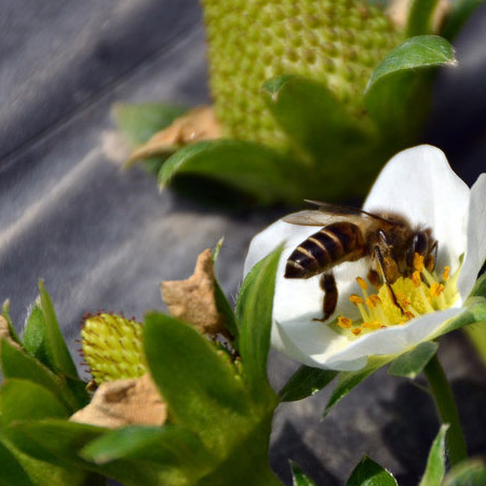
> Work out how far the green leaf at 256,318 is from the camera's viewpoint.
11.1 centimetres
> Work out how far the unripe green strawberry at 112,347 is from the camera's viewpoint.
11.5 centimetres
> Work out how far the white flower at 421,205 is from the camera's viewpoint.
13.5 centimetres
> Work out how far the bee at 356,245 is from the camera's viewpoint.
13.1 centimetres
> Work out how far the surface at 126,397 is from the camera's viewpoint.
10.7 centimetres
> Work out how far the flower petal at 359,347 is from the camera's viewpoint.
11.8 centimetres
